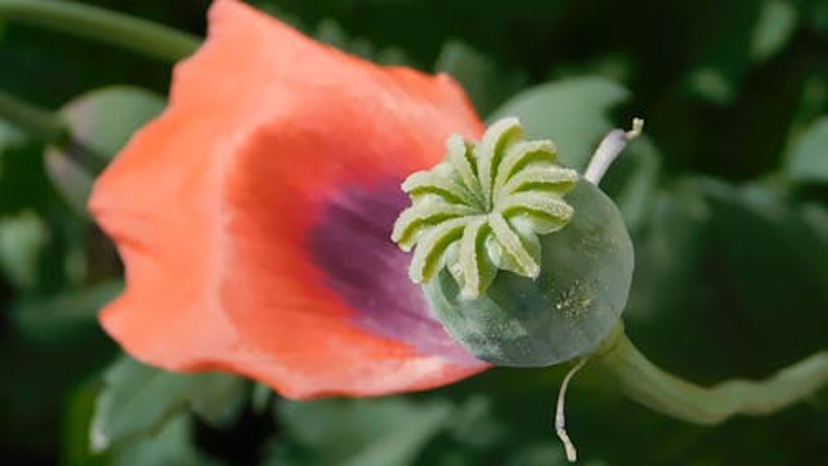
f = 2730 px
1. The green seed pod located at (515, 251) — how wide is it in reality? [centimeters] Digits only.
2.2
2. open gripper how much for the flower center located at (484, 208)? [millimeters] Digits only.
20
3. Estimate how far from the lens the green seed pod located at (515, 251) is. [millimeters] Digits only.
289
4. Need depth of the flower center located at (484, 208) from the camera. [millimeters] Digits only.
299
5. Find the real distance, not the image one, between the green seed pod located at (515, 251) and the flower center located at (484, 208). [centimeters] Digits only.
1.1
